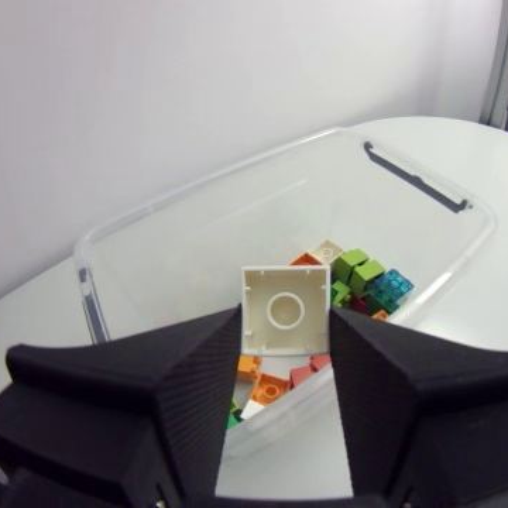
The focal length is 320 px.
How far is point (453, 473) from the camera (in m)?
0.03
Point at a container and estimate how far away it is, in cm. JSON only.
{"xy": [450, 236], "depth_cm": 26.0}
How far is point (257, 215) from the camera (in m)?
0.30
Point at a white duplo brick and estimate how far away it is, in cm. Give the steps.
Pixel: (285, 309)
Endpoints: (286, 265), (286, 356)
Apparent size = 356 - 265 = 91 px
Physical size ≈ 3.3 cm
Distance from the camera = focal length · physical size / apparent size = 320 · 3.3 / 91 = 11.6 cm
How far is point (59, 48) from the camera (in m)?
0.28
